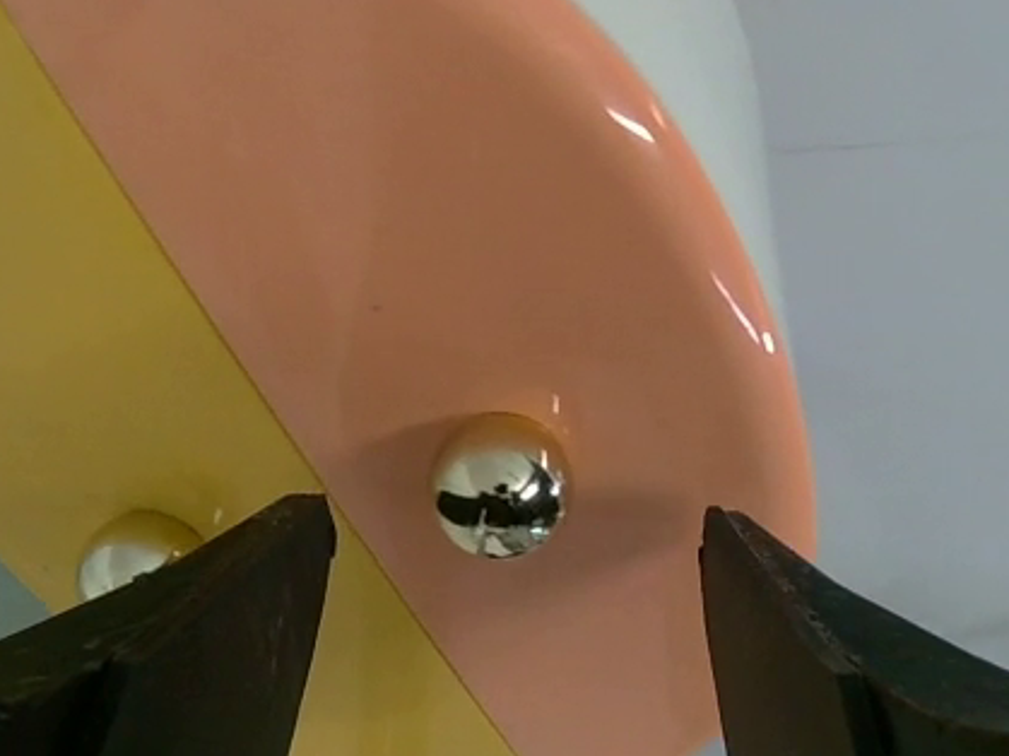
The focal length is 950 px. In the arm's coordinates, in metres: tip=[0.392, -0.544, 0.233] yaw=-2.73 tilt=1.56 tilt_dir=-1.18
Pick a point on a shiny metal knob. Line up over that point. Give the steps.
Shiny metal knob: pixel (502, 475)
Going straight down, the gripper lands at: (508, 524)
Gap right in the image ≈ -0.006 m
Gap up in the image ≈ 0.005 m
Image right, in the arm's axes = (cos(yaw), sin(yaw)) = (cos(-2.73), sin(-2.73)) = (-0.916, -0.400)
Image up, in the arm's axes = (-sin(yaw), cos(yaw)) = (0.400, -0.916)
Move = gap right * image right + gap up * image up = -0.006 * (-0.916, -0.400) + 0.005 * (0.400, -0.916) = (0.007, -0.002) m
Target = tip + move = (0.392, -0.544) + (0.007, -0.002) = (0.399, -0.546) m
Distance to move = sqrt(0.007^2 + (-0.002)^2) = 0.007 m
Lined up before moving (within 0.02 m)? 0.007 < 0.02, so yes
